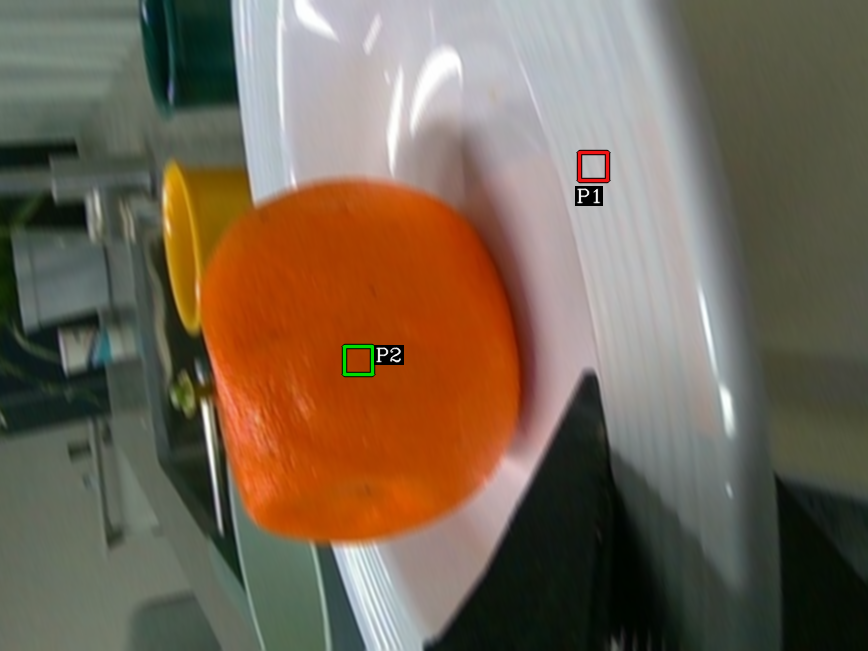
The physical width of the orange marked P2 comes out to 54 millimeters.
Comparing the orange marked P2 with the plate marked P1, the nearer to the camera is the plate.
